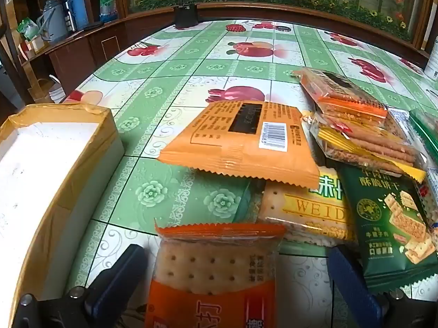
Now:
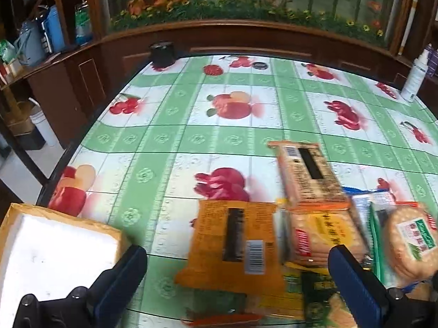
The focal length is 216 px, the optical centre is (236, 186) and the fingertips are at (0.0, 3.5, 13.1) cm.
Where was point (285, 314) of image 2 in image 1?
[319, 227]
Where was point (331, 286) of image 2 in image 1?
[381, 185]
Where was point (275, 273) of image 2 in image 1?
[304, 155]
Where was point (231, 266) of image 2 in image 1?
[240, 137]
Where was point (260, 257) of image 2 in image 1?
[281, 134]
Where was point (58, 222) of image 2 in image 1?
[48, 124]
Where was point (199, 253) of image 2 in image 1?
[198, 127]
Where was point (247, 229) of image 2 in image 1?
[264, 116]
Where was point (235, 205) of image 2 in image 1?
[252, 102]
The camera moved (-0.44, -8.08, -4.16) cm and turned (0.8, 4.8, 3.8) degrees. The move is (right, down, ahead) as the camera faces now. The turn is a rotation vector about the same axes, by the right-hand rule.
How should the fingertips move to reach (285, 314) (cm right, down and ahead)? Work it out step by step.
Match in image 1: (319, 227)
Lens distortion: too large to triangulate
Depth by eye ≈ 14.4 cm
Right of the camera ≈ 3.8 cm
Down from the camera ≈ 10.0 cm
From the fingertips = (right, down, depth) − fingertips = (3.8, 10.0, 14.4) − (0.0, 3.5, 13.1) = (3.8, 6.5, 1.3) cm
Would the fingertips close on that exact spot? no
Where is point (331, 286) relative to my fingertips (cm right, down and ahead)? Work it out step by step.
Match in image 1: (381, 185)
Lens distortion: too large to triangulate
Depth by eye ≈ 14.8 cm
Right of the camera ≈ 7.6 cm
Down from the camera ≈ 8.0 cm
From the fingertips = (right, down, depth) − fingertips = (7.6, 8.0, 14.8) − (0.0, 3.5, 13.1) = (7.6, 4.5, 1.7) cm
Would the fingertips close on that exact spot? no
